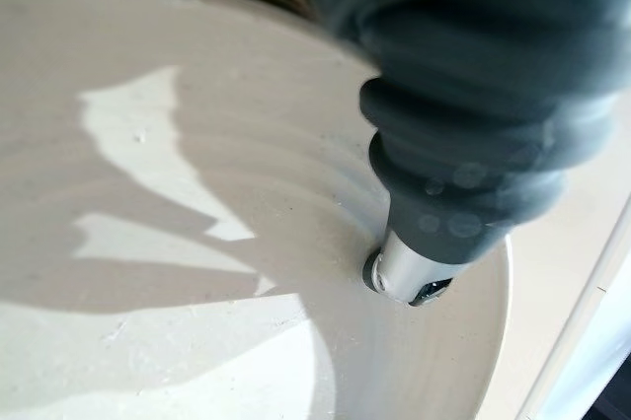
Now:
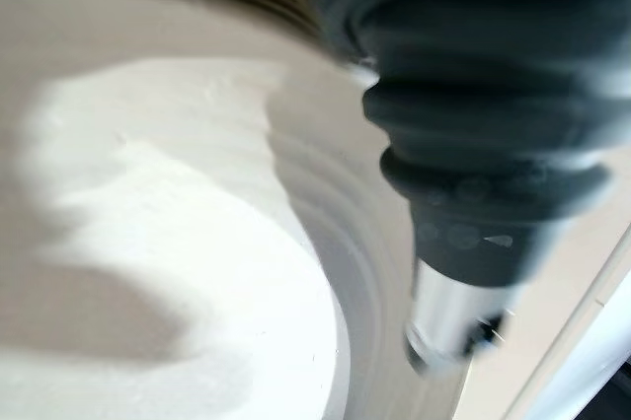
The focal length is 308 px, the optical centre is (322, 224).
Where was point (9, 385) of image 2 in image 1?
out of view
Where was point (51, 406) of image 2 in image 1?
out of view
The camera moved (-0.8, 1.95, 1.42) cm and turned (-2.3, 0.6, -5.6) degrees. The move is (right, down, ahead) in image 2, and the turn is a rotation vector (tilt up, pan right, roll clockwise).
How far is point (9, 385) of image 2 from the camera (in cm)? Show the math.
Match in image 1: out of view, so can't triangulate
Depth ≈ 9.9 cm
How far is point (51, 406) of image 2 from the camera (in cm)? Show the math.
Match in image 1: out of view, so can't triangulate
Depth ≈ 10.6 cm
